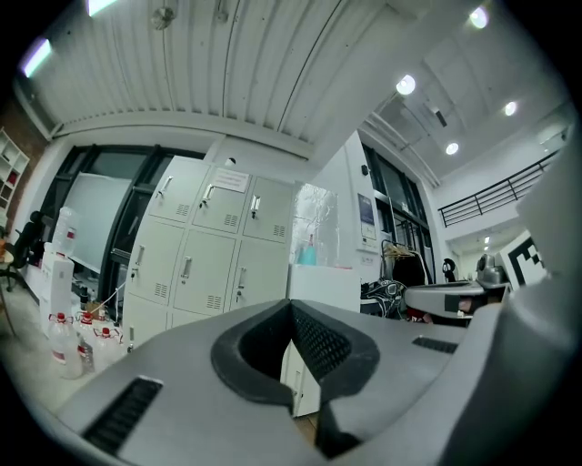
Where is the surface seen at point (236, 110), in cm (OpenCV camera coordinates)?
(-64.5, -146.9, 127.5)

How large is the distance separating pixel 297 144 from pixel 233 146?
817 mm

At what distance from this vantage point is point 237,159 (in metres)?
1.377

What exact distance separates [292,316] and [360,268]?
5.633 feet

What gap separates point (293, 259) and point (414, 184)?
5751mm

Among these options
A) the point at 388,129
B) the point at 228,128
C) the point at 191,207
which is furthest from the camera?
the point at 388,129

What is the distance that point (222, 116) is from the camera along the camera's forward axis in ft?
4.378

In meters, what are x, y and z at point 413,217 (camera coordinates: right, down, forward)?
(3.360, -0.415, 3.018)

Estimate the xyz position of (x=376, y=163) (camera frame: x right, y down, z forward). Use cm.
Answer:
(226.0, -180.2, 303.2)

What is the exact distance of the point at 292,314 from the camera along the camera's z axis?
0.100 meters

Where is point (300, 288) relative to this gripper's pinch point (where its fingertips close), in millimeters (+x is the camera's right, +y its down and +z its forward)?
(48, 253, 612)

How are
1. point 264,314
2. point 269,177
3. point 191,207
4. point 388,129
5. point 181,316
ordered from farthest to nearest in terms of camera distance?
point 388,129 > point 269,177 > point 191,207 > point 181,316 > point 264,314

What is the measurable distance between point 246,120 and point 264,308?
6.753 ft

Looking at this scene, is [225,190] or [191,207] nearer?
[191,207]

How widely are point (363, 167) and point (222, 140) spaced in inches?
88.89

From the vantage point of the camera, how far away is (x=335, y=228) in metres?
1.084

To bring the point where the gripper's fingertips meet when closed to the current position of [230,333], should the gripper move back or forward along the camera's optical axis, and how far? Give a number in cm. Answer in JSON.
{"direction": "back", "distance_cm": 5.2}

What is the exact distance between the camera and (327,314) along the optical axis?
80mm

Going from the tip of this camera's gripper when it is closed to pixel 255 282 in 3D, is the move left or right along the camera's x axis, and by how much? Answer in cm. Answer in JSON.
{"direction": "left", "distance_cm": 19.7}

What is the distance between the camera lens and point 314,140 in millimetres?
1673

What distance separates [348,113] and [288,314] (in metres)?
1.676

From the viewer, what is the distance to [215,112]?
4.131ft

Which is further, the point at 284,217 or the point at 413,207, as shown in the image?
the point at 413,207

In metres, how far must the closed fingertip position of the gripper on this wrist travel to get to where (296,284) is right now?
0.653

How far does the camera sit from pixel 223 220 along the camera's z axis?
28.61 inches

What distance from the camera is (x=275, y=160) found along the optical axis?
1.548 m

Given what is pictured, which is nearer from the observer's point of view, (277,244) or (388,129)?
(277,244)
